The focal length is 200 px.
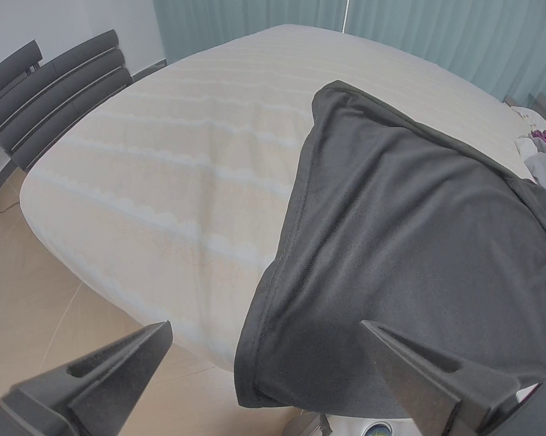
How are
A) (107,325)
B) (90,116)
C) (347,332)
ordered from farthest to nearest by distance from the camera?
(107,325) → (90,116) → (347,332)

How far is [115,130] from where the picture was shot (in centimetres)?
26.0

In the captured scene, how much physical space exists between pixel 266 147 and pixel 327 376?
0.755ft

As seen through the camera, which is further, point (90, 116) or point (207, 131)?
point (90, 116)

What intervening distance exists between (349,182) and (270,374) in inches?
7.22

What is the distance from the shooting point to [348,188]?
19.7cm

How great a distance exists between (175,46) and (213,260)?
235.3 centimetres

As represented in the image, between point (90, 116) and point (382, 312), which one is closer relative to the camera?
point (382, 312)

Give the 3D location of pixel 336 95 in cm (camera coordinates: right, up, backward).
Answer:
(10.0, 19.3, -28.7)

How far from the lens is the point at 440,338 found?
12.2cm

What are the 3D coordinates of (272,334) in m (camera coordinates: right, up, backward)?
(0.000, -0.079, -0.126)

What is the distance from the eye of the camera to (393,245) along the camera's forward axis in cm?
16.6

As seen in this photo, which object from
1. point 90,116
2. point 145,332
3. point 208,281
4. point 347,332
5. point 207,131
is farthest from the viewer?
point 90,116

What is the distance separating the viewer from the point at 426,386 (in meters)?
0.043

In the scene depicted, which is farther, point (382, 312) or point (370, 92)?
point (370, 92)

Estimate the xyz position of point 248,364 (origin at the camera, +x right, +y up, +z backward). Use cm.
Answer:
(-1.6, -9.8, -11.7)

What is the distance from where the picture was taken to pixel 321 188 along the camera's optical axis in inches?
7.82

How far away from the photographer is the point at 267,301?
13.8 centimetres

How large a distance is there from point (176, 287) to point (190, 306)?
19 mm

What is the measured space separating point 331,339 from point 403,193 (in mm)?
168

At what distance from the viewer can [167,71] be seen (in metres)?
0.407

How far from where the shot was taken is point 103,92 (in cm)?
116.6

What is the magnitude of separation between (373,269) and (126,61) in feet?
7.506
